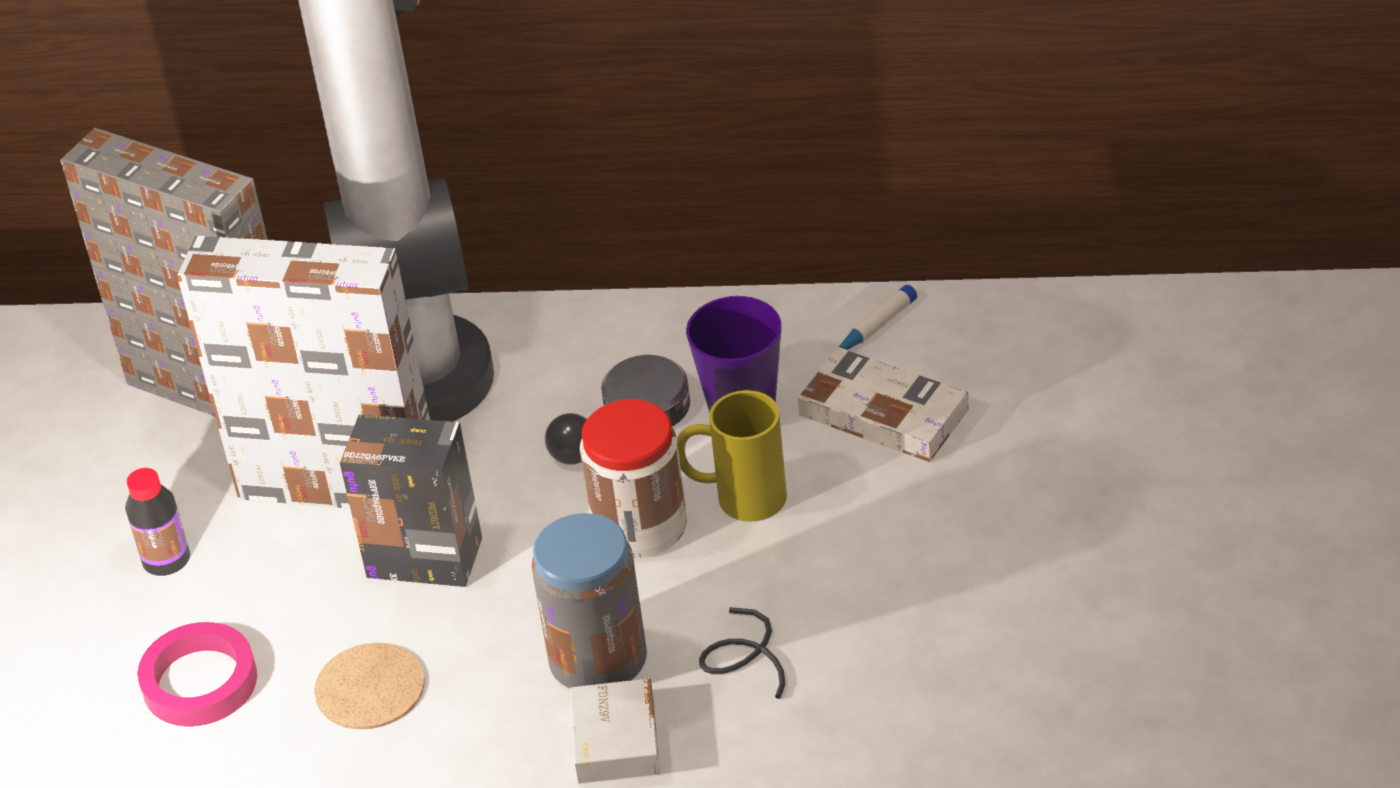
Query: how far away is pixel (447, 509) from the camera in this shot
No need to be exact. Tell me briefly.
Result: Around 9 ft.
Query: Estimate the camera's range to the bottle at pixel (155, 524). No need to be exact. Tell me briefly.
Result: I'd estimate 9 ft.
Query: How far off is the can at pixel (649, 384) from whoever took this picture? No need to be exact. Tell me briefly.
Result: Somewhere near 10 ft.
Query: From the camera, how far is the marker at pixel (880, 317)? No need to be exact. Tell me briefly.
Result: Approximately 10 ft.
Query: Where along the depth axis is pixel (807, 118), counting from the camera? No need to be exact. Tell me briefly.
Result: Depth: 11 ft.
